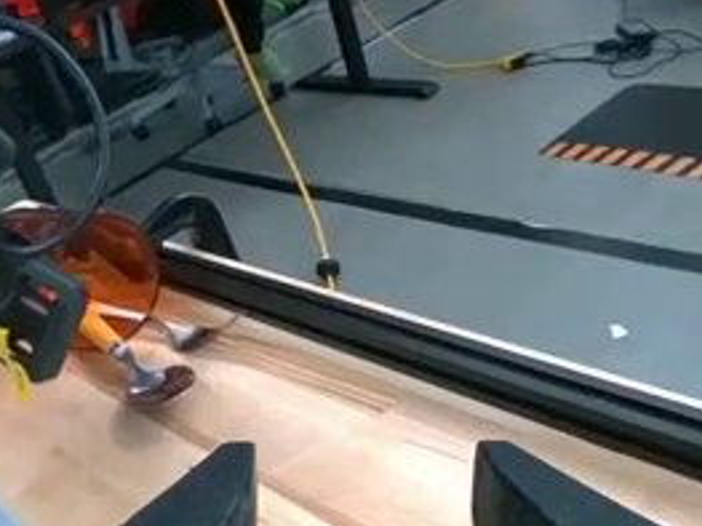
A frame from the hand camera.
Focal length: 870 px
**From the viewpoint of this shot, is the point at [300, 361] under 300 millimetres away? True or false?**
false

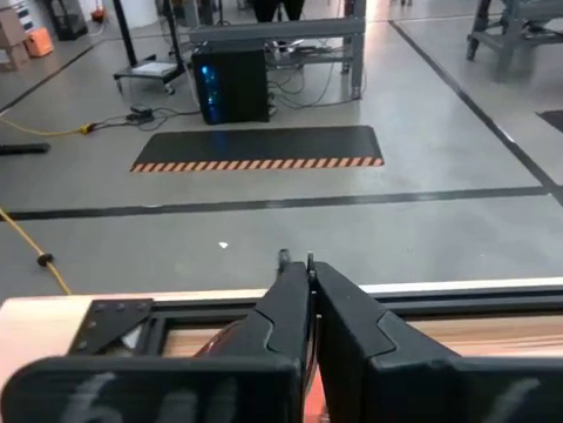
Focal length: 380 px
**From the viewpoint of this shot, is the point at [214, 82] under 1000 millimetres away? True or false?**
false

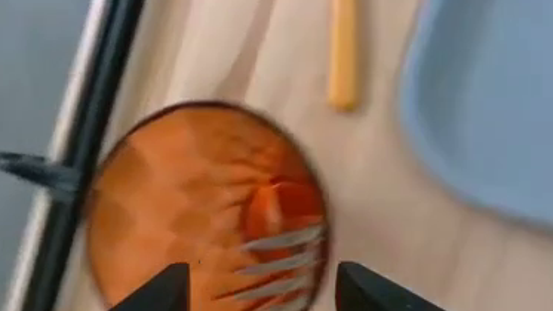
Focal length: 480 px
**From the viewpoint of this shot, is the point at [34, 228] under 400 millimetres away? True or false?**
true

